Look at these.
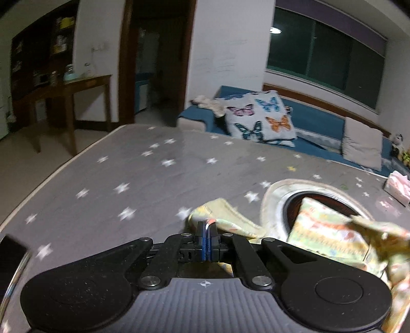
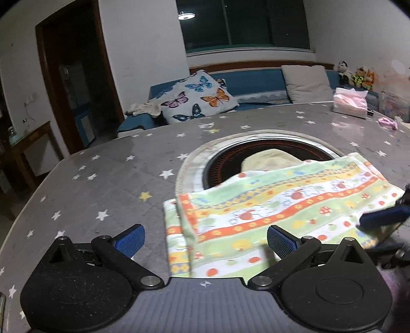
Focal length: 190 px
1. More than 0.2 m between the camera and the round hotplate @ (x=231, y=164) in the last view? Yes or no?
Yes.
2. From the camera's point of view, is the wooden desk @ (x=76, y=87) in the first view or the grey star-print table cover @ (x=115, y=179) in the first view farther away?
The wooden desk.
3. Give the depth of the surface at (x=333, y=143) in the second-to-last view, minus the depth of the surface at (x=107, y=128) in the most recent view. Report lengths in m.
-1.53 m.
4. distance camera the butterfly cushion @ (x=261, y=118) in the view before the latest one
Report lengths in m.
Approx. 1.43 m.
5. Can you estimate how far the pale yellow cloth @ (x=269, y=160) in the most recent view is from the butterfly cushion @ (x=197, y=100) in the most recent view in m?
Approx. 1.29 m.
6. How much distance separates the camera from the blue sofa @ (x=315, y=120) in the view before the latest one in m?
Approx. 1.63 m.
